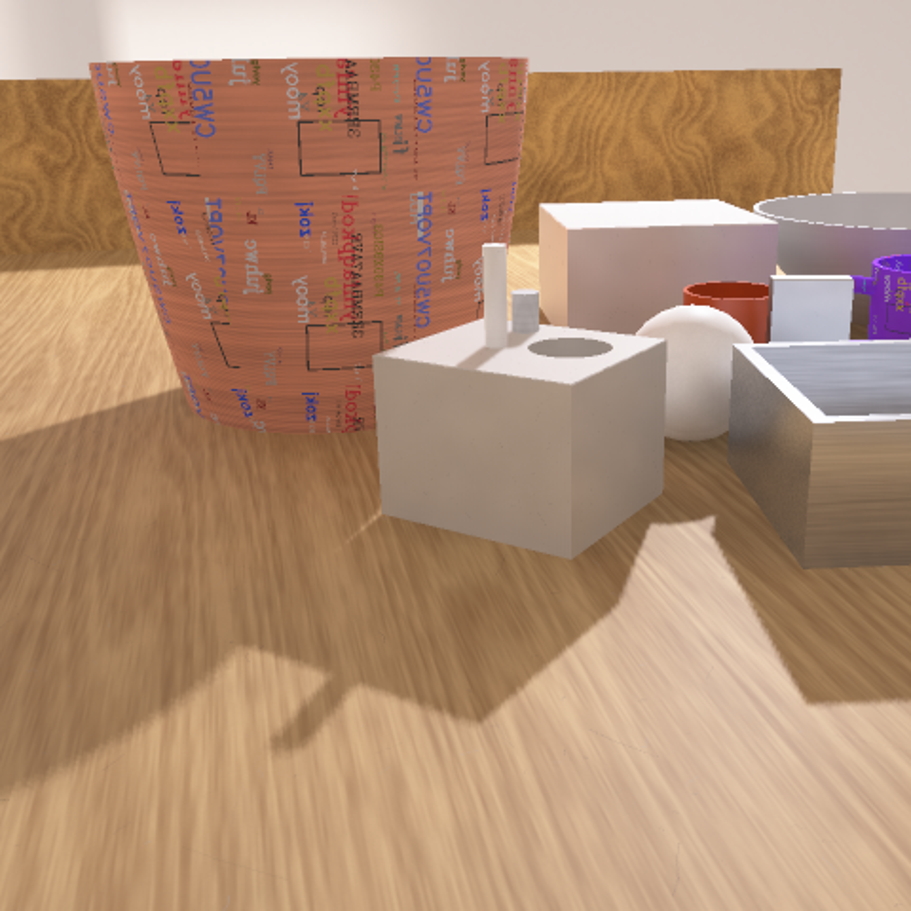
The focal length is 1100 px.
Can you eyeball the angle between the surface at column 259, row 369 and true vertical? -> Around 11°
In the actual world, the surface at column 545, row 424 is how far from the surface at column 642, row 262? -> Around 13.3 inches
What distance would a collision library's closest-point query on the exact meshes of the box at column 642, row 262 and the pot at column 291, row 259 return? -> Around 2.4 inches
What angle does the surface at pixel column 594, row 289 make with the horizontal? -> Around 90°
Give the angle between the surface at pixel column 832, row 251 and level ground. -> Around 66°
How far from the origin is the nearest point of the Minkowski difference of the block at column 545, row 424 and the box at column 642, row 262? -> Around 8.7 inches
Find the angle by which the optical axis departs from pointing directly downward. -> Around 71°
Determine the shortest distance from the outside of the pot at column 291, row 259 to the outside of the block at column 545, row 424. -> Around 2.3 inches
